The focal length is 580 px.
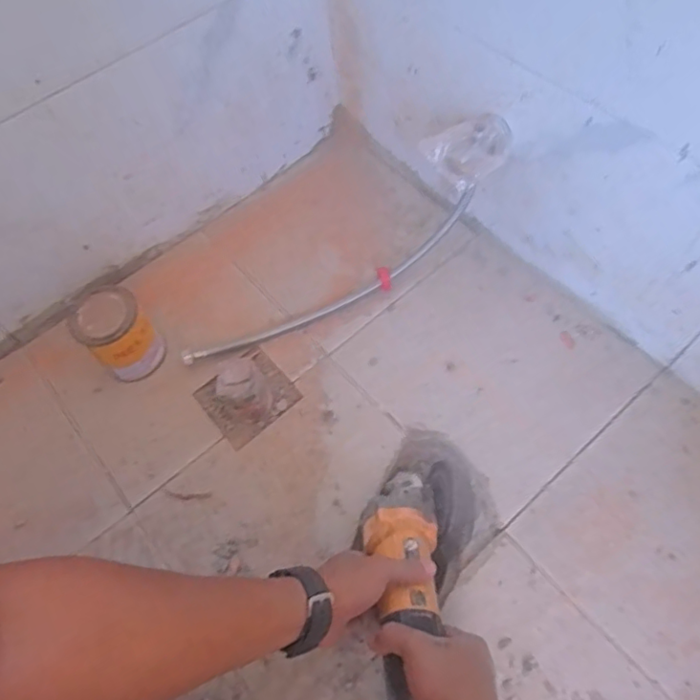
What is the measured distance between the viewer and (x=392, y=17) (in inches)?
26.93

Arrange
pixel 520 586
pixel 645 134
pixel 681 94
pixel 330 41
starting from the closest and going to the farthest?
pixel 681 94, pixel 645 134, pixel 520 586, pixel 330 41

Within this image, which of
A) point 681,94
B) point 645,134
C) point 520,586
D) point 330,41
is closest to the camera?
point 681,94

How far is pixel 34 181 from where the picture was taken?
662 mm

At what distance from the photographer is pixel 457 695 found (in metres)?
0.427

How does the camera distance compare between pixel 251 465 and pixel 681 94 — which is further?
pixel 251 465

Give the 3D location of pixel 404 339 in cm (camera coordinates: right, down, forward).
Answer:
(7.2, -1.4, 75.7)

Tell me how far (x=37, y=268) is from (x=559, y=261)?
0.665 metres

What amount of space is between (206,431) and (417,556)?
30.6 centimetres

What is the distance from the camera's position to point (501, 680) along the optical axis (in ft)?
1.838

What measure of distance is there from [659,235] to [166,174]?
1.978 feet

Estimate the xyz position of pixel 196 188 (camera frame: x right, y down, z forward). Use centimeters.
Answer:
(-21.9, -23.0, 82.5)

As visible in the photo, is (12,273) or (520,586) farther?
(12,273)

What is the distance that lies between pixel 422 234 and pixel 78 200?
455 mm

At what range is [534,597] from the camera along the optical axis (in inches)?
23.44

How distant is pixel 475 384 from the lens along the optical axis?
717 mm

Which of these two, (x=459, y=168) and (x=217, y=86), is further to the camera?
(x=217, y=86)

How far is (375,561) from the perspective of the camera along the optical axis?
1.704 ft

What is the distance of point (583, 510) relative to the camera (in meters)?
0.635

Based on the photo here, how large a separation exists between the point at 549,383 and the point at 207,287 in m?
0.474

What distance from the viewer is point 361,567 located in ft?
1.671

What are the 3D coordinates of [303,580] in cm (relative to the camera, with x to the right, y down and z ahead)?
(-3.9, 19.6, 48.8)

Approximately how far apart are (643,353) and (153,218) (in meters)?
0.670
